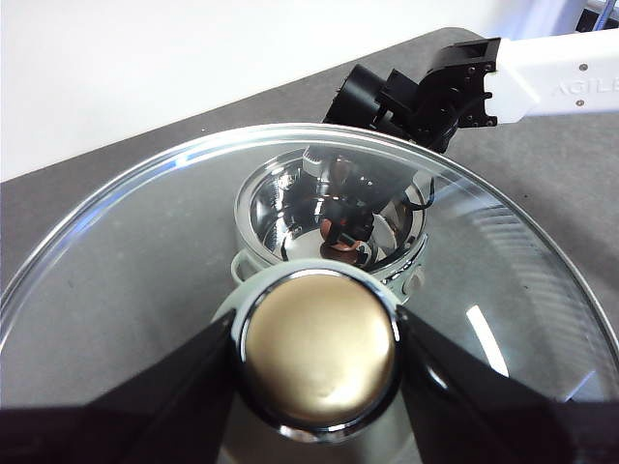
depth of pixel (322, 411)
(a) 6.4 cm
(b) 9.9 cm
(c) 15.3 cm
b
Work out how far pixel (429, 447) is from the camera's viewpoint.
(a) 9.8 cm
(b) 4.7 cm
a
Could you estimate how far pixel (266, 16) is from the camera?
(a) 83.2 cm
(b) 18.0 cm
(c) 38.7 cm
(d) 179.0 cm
a
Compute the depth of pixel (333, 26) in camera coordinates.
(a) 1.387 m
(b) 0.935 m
b
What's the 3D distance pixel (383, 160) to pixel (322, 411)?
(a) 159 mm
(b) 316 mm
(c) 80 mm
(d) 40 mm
a
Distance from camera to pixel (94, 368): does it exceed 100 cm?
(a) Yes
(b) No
b
